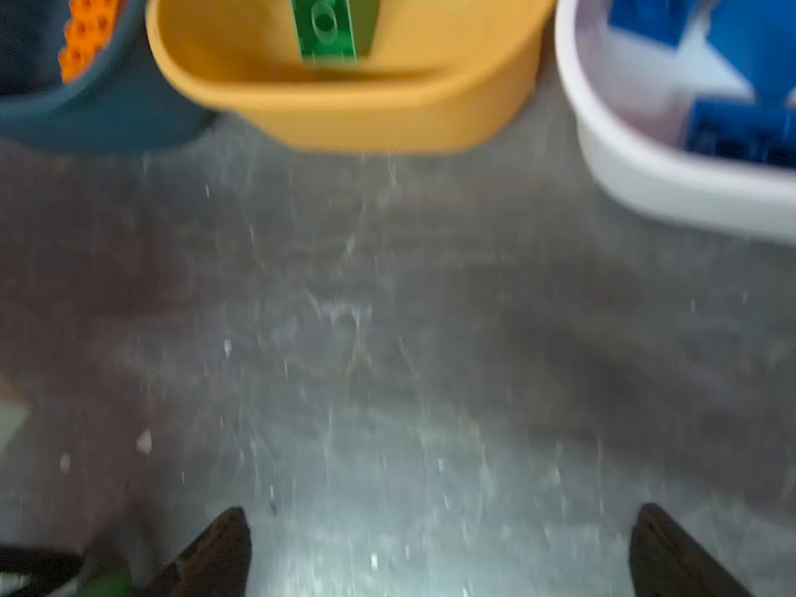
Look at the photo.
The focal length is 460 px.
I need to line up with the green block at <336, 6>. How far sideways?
left: 4.2 cm
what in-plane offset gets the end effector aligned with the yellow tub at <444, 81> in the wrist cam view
right: 0.5 cm, up: 7.5 cm
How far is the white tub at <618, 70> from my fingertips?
roughly 18.7 cm
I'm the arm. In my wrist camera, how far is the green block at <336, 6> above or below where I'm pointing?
up: 9.8 cm
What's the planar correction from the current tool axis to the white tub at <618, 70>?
right: 8.2 cm, up: 7.4 cm
